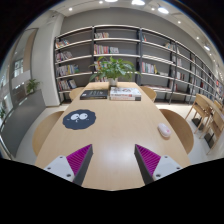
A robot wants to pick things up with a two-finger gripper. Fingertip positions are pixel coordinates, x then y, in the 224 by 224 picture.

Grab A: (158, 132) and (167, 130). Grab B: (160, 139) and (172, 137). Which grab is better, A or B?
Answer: A

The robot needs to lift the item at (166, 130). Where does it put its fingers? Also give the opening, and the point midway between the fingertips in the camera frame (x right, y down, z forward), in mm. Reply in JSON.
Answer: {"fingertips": [[157, 131], [171, 135]], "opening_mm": 87, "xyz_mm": [268, 112, 381]}

